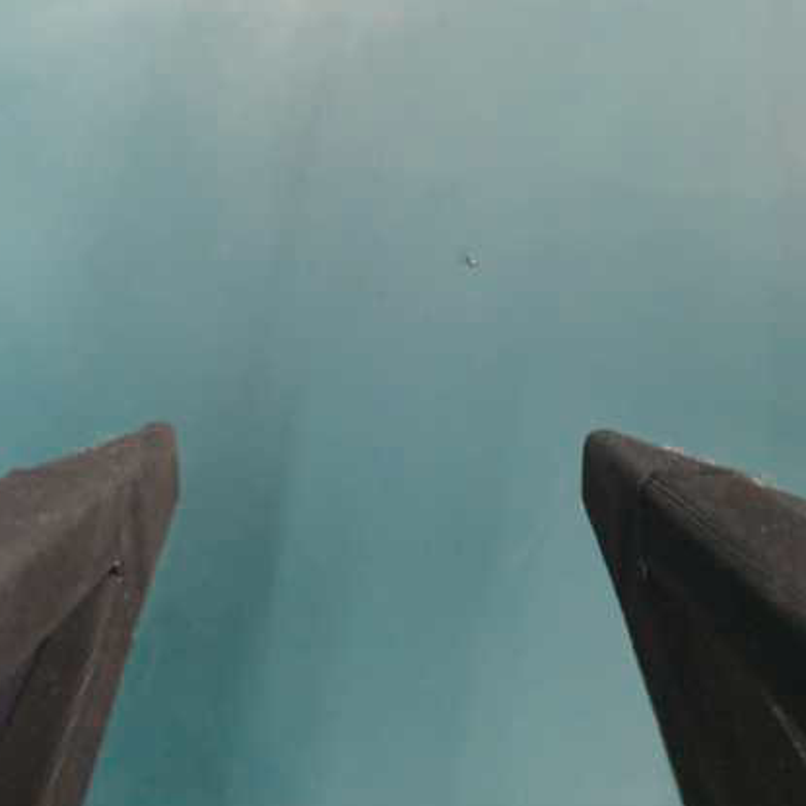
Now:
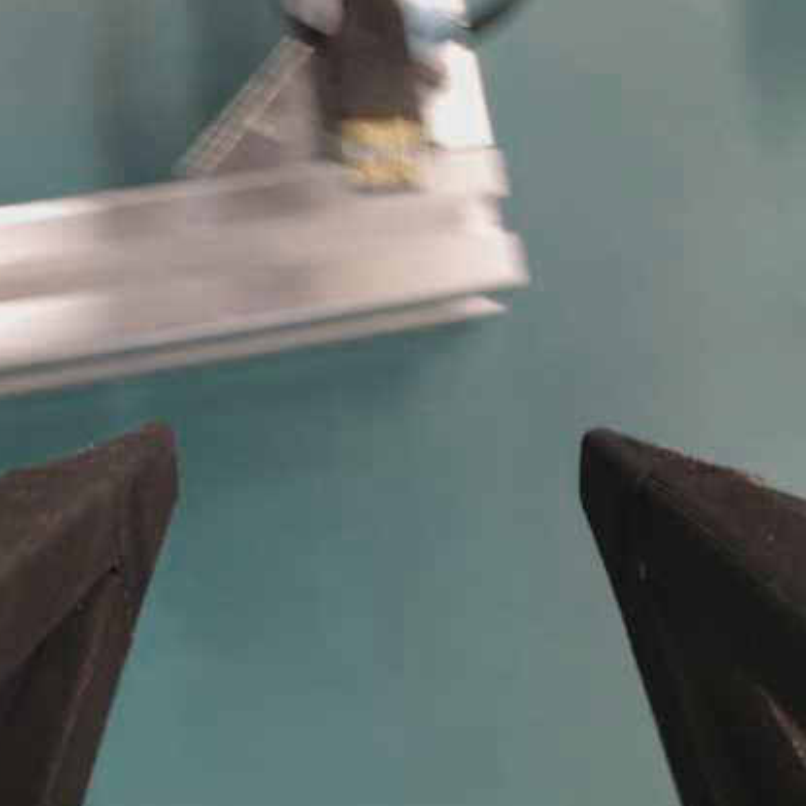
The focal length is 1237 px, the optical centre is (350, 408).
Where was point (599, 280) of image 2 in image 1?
out of view
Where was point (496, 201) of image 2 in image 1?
out of view
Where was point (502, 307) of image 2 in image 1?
out of view
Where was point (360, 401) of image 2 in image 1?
out of view
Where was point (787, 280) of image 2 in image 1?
out of view
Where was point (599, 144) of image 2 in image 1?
out of view
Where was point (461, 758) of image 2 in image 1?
out of view
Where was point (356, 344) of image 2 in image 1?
out of view
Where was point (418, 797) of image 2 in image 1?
out of view
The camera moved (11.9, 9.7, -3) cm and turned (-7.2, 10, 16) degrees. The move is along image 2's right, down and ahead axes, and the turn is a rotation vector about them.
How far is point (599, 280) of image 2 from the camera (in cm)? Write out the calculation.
Same point in image 1: out of view, so can't triangulate
Depth by eye ≈ 27.6 cm
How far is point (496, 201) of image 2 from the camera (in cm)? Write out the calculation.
Same point in image 1: out of view, so can't triangulate
Depth by eye ≈ 27.7 cm
